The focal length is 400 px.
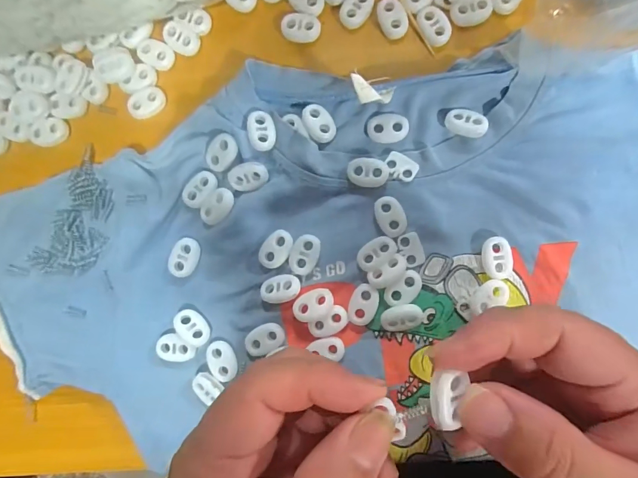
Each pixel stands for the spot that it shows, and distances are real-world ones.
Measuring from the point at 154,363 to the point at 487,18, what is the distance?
0.880 ft

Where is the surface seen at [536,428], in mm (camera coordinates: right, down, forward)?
(65, 57, 114)

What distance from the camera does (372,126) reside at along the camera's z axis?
8.66 inches

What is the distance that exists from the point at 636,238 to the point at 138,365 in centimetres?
27.8

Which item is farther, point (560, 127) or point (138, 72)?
point (138, 72)

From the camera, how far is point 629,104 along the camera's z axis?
201mm

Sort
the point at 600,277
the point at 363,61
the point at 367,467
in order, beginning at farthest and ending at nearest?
the point at 363,61
the point at 600,277
the point at 367,467

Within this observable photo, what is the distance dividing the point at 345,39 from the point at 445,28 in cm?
5.5

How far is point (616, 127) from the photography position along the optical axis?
0.663ft

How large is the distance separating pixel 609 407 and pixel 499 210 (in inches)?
4.49

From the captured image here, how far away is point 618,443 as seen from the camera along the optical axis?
0.380 feet

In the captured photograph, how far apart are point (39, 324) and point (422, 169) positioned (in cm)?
23.7

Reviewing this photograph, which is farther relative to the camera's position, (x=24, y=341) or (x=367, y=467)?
(x=24, y=341)

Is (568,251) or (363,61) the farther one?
(363,61)

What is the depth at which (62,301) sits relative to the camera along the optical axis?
243 mm

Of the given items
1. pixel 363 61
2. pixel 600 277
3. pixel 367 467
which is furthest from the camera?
pixel 363 61

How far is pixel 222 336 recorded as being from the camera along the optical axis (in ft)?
0.745

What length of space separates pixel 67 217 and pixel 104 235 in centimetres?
2.4

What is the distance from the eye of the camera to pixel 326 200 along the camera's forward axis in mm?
222

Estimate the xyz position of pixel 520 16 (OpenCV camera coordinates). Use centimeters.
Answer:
(11.1, -12.2, 21.7)

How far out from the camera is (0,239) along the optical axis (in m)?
0.247

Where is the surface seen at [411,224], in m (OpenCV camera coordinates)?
(0.050, -0.008, 0.215)

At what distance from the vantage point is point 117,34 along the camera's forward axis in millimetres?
246
